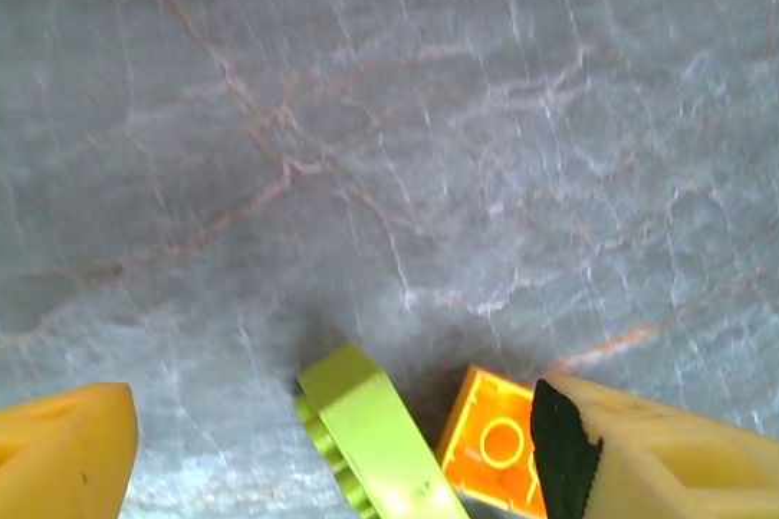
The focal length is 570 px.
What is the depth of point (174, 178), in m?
0.16
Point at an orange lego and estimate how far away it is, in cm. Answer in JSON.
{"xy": [487, 443], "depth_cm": 15.4}
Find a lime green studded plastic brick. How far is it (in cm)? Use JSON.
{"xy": [352, 413], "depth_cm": 13.7}
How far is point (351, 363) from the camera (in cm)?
15.3
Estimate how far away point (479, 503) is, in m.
0.18
